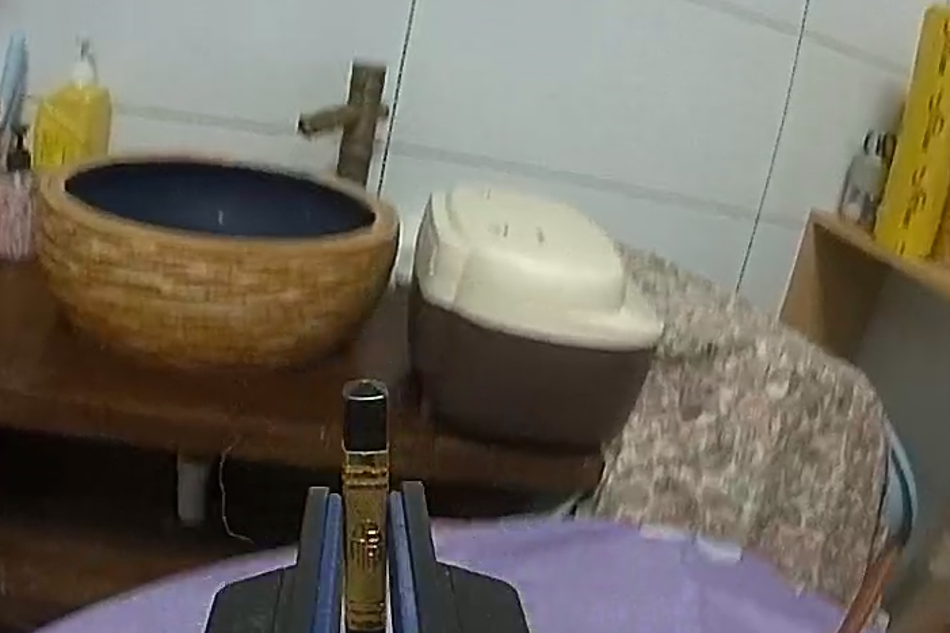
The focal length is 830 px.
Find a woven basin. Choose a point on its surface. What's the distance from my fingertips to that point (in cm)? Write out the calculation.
Where the fingertips would meet: at (363, 514), depth ≈ 13.1 cm
Woven basin: at (171, 260), depth ≈ 69.4 cm
Ahead = object depth - fingertip depth = 69.4 - 13.1 = 56.3 cm
Right of the fingertips ≈ -16.5 cm
Down from the fingertips ≈ -6.6 cm
Straight-line distance = √(ahead² + right² + down²) = √(56.3² + (-16.5)² + (-6.6)²) = 59.0 cm
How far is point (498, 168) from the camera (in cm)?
113.3
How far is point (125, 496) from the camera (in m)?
1.009
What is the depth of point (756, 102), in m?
1.125
